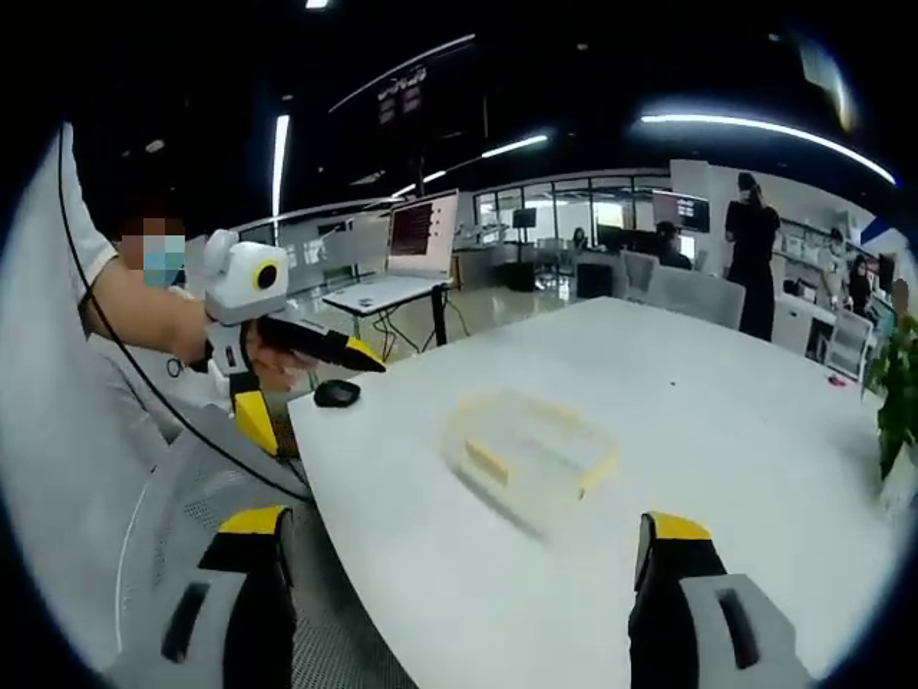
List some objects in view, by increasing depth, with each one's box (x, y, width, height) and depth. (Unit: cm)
1. clear plastic container: [443, 390, 174, 147]; 35.8 cm
2. black computer mouse: [313, 380, 47, 28]; 51.8 cm
3. computer monitor: [387, 192, 71, 84]; 78.3 cm
4. laptop: [323, 191, 136, 123]; 78.7 cm
5. gray mesh chair: [647, 266, 99, 64]; 85.8 cm
6. gray mesh chair: [621, 251, 39, 50]; 176.7 cm
7. computer monitor: [653, 189, 57, 45]; 189.8 cm
8. computer monitor: [678, 235, 18, 26]; 203.7 cm
9. computer monitor: [621, 230, 42, 26]; 360.9 cm
10. computer monitor: [597, 224, 28, 30]; 398.2 cm
11. computer monitor: [512, 208, 24, 20]; 439.2 cm

